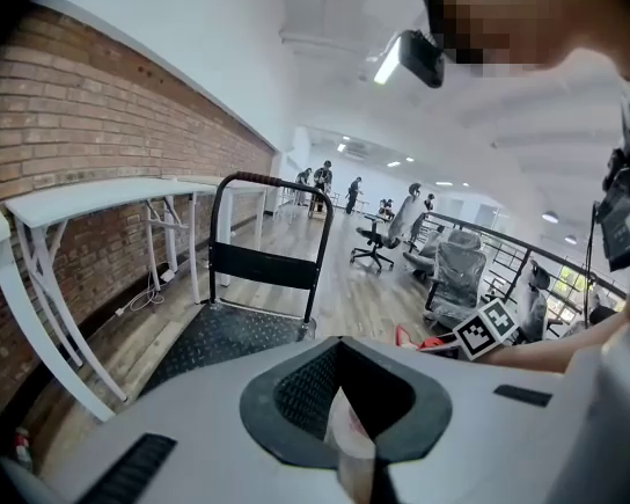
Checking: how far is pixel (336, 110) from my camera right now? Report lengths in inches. 121.0 in.
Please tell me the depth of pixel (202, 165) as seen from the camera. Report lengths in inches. 55.2 in.
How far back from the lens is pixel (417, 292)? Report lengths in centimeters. 177.3 cm.
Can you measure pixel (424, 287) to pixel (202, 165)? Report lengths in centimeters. 280.3 cm.
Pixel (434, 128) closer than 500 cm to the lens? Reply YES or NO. YES.
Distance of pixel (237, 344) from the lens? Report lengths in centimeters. 67.1 cm.
